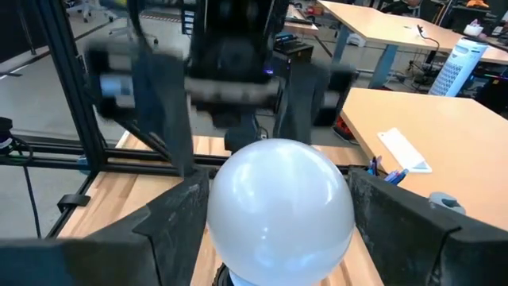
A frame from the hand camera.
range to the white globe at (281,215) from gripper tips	1.8 cm
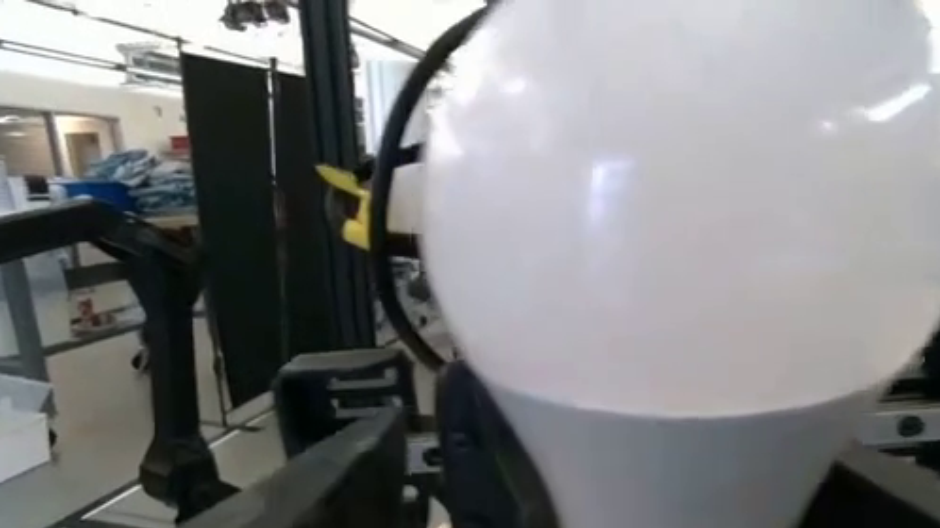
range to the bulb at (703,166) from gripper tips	6.6 cm
